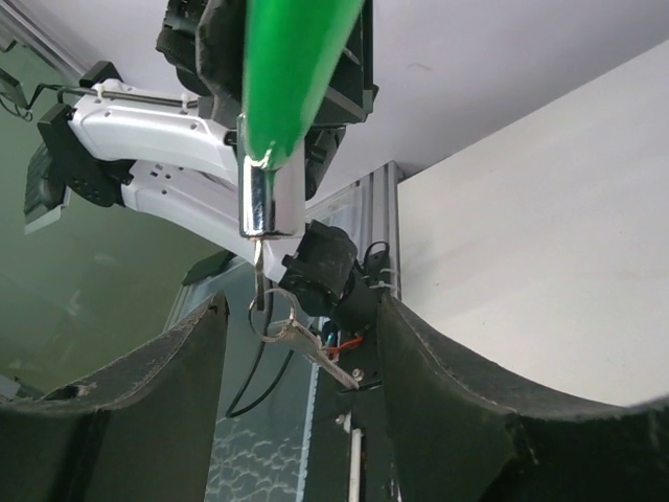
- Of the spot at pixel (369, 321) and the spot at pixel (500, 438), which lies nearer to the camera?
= spot at pixel (500, 438)
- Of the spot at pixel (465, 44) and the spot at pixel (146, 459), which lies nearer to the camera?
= spot at pixel (146, 459)
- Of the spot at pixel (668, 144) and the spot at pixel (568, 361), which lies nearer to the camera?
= spot at pixel (568, 361)
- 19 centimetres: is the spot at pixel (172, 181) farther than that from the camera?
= yes
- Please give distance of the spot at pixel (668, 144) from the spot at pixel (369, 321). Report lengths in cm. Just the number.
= 35.6
